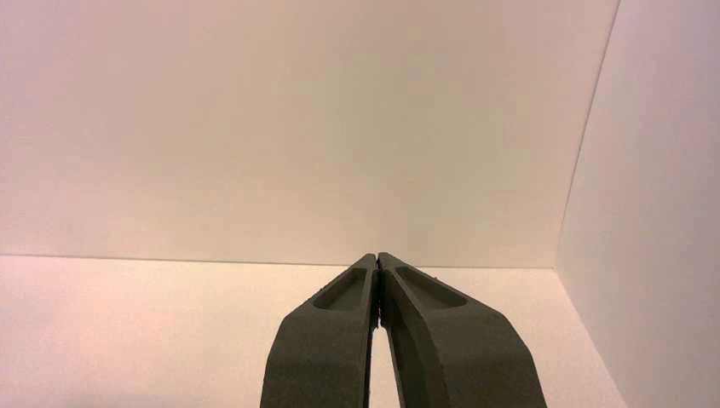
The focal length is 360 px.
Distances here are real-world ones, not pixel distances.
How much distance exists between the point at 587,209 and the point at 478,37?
11.54 inches

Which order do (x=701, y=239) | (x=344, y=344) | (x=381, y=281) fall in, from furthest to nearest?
1. (x=701, y=239)
2. (x=381, y=281)
3. (x=344, y=344)

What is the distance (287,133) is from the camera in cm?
56.5

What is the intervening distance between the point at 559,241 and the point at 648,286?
0.202 meters

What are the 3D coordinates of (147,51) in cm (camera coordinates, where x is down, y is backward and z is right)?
(-22.6, -52.9, -31.4)

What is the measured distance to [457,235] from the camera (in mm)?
623

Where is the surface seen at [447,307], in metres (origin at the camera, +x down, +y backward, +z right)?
(0.025, -0.090, 0.022)

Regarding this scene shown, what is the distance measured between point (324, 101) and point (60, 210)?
0.571 m

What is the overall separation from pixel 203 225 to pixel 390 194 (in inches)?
13.84

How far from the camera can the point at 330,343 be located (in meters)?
0.073

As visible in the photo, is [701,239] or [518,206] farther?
[518,206]

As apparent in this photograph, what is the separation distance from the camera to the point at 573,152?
537 mm

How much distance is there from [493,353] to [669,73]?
18.27 inches

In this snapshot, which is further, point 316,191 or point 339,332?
point 316,191

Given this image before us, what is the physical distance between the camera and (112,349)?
534mm

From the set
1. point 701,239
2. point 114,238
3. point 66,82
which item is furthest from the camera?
point 114,238

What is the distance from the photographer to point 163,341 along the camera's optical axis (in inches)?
21.44

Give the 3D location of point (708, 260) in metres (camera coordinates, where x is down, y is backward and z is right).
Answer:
(0.053, -0.341, 0.327)

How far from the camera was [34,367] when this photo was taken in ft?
1.688

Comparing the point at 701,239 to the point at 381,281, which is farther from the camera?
the point at 701,239

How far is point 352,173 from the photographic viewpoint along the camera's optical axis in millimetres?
587

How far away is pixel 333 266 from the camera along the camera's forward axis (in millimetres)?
680

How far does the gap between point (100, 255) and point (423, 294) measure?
0.843 metres
